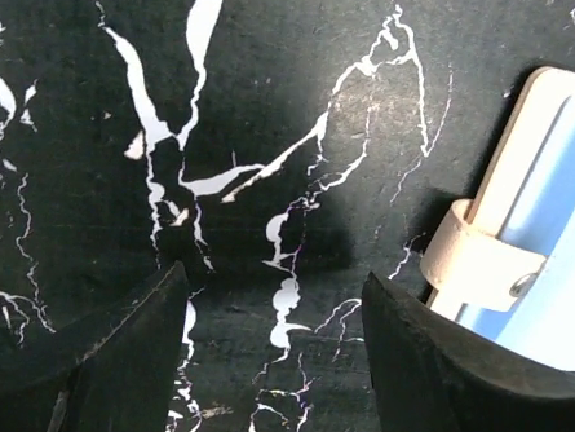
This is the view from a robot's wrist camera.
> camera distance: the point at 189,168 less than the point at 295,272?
Yes.
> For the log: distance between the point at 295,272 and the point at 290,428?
Measured in 3D, the distance from the point at 295,272 to the point at 290,428 is 7.4 cm.
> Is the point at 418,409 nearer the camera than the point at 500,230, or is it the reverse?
In this photo, of the point at 418,409 and the point at 500,230, the one closer to the camera is the point at 418,409.
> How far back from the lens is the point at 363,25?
The depth at the point at 363,25 is 12.3 cm.
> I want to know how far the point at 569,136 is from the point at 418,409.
The distance from the point at 569,136 to the point at 418,409 is 9.7 cm.
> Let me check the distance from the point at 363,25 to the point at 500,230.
The Euclidean distance from the point at 363,25 to the point at 500,230 measures 7.6 cm.
